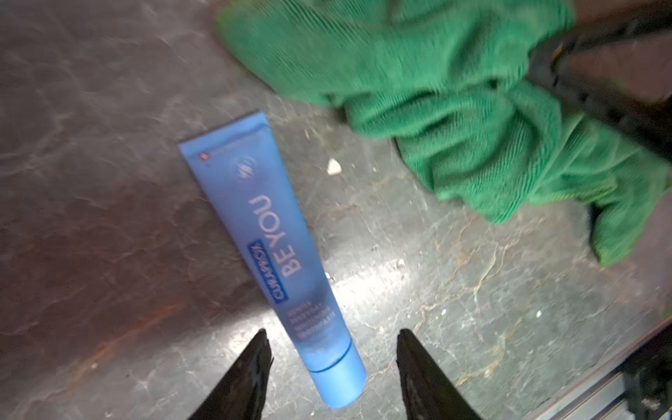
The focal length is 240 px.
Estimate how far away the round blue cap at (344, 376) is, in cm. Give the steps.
True size ≈ 2.7 cm
Edge pixels: (319, 393), (363, 365)
Apparent size = √((363 − 319)² + (393 − 365)²) = 52 px
Depth = focal length × true size / apparent size = 240 × 2.7 / 52 = 12.5 cm
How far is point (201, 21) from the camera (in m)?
0.12
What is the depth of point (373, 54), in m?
0.10
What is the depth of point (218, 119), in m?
0.13
